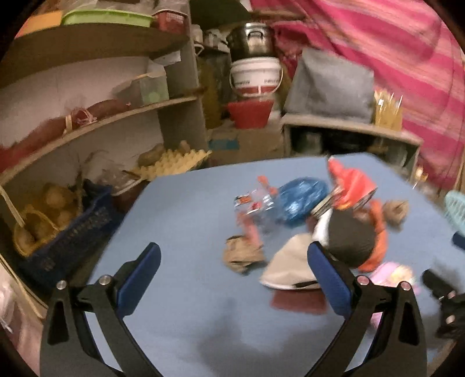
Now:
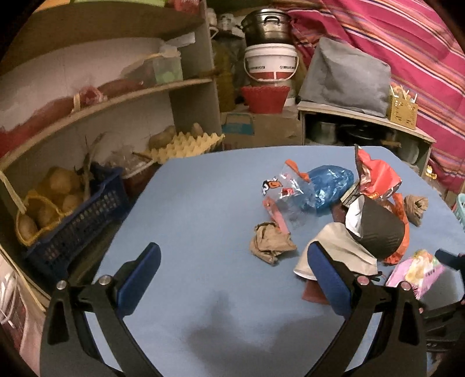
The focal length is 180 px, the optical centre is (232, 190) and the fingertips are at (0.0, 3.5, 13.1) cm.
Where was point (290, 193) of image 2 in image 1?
[259, 207]
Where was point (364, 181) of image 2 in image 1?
[337, 191]
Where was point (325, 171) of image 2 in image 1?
[299, 183]
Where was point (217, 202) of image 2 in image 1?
[196, 217]
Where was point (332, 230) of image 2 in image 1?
[298, 241]
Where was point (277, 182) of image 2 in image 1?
[248, 198]
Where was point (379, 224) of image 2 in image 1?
[348, 233]
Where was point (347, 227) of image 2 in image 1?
[314, 237]
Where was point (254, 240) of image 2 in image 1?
[225, 252]
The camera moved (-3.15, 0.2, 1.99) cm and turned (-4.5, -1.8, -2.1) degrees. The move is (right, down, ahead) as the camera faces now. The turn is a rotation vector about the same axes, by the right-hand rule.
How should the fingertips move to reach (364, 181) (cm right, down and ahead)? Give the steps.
In image 1: (337, 191)
Lens distortion: too large to triangulate
Estimated depth ~ 22.1 cm
Right of the camera ~ 20.3 cm
Down from the camera ~ -1.4 cm
Offset = (right, down, depth) - fingertips = (20.3, -1.4, 22.1) - (0.0, 3.5, 13.1) = (20.3, -4.9, 9.0) cm
Would closing now pinch that exact spot? no
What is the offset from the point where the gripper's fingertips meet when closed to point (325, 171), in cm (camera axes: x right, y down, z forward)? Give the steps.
In image 1: (299, 183)
Lens distortion: too large to triangulate
Estimated depth ~ 26.3 cm
Right of the camera ~ 15.1 cm
Down from the camera ~ -3.1 cm
Offset = (right, down, depth) - fingertips = (15.1, -3.1, 26.3) - (0.0, 3.5, 13.1) = (15.1, -6.6, 13.2) cm
Would closing now pinch that exact spot? no
